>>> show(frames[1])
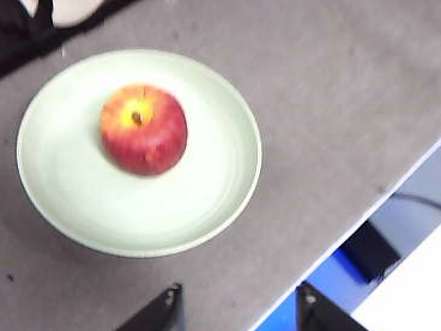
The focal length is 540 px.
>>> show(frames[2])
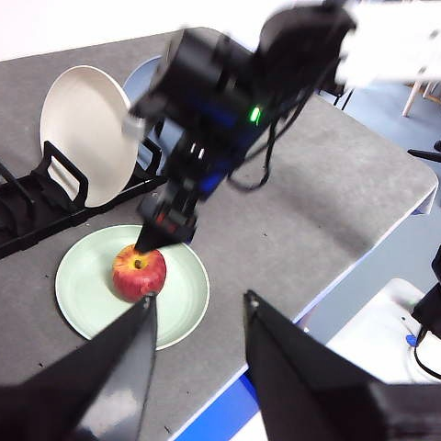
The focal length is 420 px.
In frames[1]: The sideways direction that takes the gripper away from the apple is right.
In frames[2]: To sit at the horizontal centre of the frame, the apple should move right.
